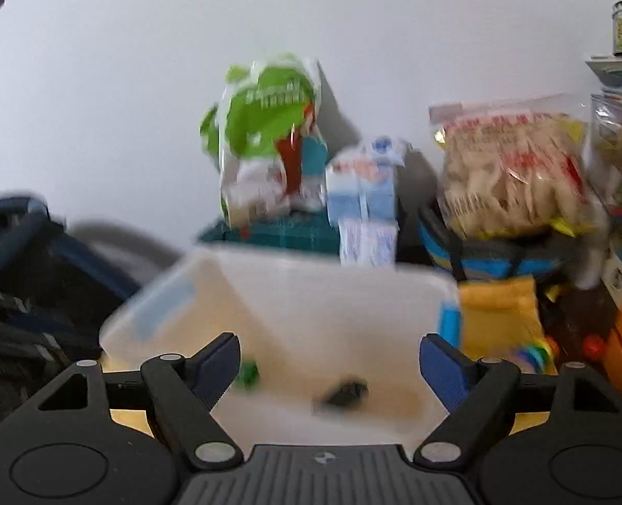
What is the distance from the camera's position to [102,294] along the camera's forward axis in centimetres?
79.2

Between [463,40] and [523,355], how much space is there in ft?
1.68

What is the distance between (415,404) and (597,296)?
40.8cm

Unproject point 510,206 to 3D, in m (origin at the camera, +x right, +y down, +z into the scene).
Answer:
(0.268, -0.062, 0.465)

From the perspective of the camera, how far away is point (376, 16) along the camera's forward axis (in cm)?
57.5

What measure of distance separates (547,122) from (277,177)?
1.424 feet

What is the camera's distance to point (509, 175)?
1.523ft

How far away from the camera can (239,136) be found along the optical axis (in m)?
0.58

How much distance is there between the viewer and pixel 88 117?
0.85m

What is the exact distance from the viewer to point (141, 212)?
3.104 ft

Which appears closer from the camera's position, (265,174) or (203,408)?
(203,408)

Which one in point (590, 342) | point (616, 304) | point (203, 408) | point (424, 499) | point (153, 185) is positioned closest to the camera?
point (424, 499)

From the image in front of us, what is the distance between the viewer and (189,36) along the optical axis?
68.5 cm

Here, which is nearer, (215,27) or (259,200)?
(259,200)

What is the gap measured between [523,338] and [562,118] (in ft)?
1.20

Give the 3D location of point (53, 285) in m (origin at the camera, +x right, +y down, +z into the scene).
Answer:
(-0.673, 0.087, 0.838)

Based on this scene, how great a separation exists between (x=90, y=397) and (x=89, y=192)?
1096mm

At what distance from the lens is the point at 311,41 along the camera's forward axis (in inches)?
24.83

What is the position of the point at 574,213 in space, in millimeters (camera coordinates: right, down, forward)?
(349, -51, 422)

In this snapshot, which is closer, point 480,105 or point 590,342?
point 590,342

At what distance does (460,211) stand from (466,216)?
0.01 meters

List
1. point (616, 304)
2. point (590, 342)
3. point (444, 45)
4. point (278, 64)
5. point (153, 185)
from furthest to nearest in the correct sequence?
1. point (153, 185)
2. point (278, 64)
3. point (444, 45)
4. point (616, 304)
5. point (590, 342)

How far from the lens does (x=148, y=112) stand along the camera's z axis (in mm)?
796
